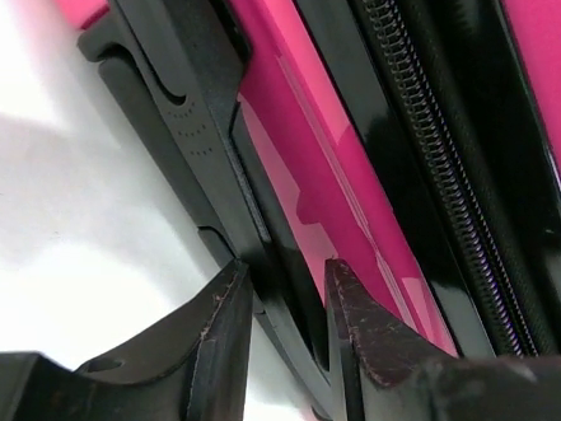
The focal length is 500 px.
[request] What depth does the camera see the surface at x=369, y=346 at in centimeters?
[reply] 7.9cm
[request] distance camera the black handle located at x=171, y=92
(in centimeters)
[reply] 13.2cm
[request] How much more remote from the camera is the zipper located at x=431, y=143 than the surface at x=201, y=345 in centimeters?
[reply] 4.2cm
